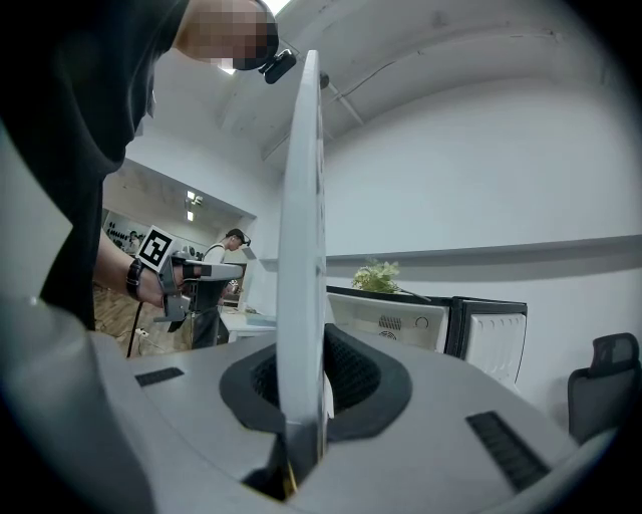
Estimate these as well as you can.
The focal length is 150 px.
From the camera's point of view, is the spot at (350, 136) more than 3.1 m away?
No.

Depth-wise, which is further back, the spot at (271, 236) or the spot at (431, 152)?
The spot at (271, 236).

Is the spot at (393, 177) in excess of 0.48 m from the lens?
Yes.

Distance of the spot at (204, 173) from the lens?
1.6 m.

